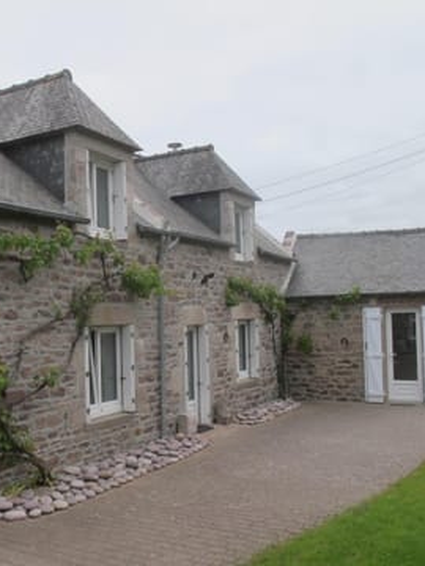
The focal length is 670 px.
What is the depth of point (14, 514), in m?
7.59
